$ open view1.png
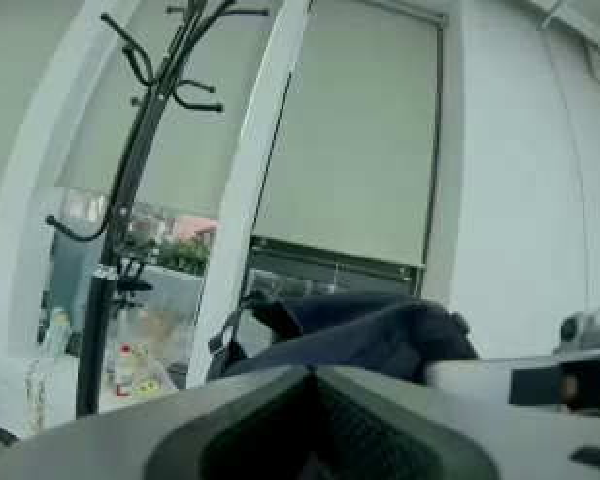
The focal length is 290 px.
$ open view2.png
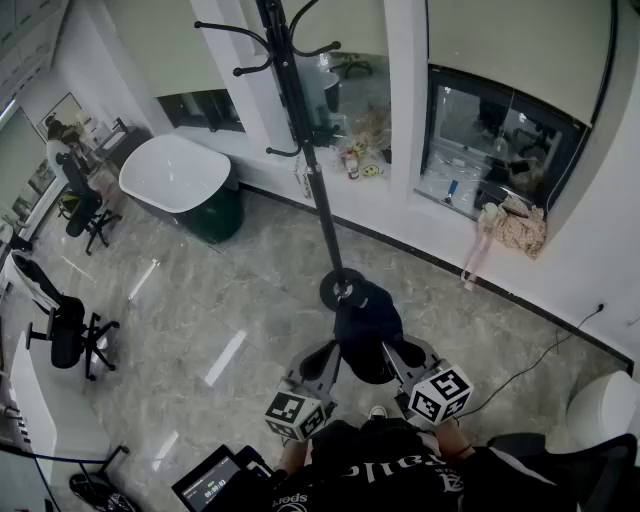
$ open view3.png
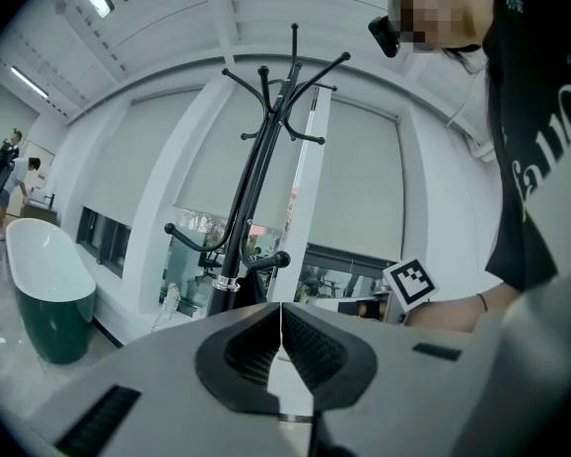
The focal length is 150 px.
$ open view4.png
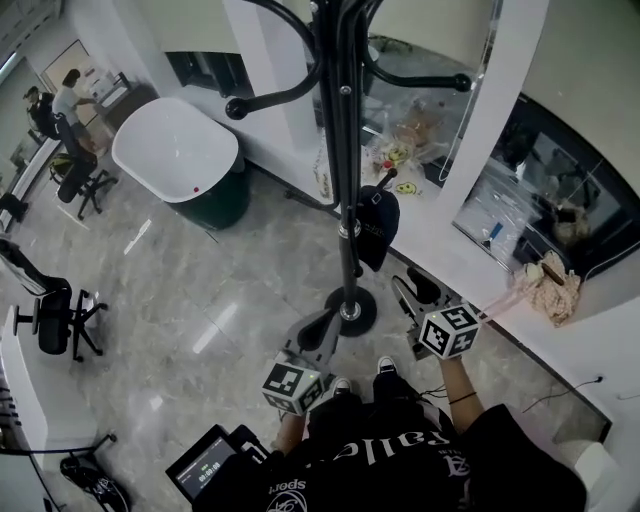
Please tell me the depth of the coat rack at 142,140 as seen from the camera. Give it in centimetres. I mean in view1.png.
52.9 cm
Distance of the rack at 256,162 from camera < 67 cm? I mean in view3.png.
yes
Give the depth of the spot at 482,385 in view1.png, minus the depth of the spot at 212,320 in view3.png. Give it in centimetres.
5.9 cm
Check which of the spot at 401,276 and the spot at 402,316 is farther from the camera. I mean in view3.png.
the spot at 401,276
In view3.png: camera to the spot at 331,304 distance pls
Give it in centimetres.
21.0 cm
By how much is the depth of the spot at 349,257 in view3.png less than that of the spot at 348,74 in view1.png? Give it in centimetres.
28.9 cm
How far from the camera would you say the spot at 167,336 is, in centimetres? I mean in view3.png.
5.2 cm
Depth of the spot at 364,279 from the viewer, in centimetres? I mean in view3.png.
100.8 cm
